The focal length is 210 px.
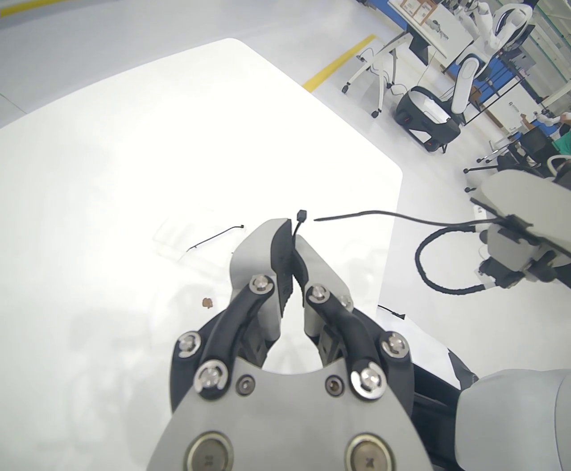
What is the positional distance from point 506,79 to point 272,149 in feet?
18.442

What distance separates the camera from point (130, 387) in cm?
19.9

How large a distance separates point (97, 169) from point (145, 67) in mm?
246

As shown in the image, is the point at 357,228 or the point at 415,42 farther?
the point at 415,42

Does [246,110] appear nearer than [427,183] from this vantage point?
Yes

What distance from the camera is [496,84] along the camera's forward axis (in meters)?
3.424

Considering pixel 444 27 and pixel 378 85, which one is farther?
pixel 378 85

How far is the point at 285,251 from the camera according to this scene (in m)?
0.113

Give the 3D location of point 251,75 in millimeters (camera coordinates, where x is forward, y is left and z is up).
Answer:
(489, 92, 379)

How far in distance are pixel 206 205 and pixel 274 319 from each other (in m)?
0.264

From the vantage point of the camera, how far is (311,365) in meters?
0.283

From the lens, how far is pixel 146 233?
263mm

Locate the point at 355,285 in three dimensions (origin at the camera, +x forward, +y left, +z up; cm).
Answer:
(36.8, -11.2, -8.7)

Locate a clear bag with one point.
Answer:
[171, 234]

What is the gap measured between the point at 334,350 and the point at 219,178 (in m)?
0.323

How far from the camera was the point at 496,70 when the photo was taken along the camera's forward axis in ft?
10.936

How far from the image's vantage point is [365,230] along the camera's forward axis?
436 millimetres

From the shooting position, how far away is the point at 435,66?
393.4cm
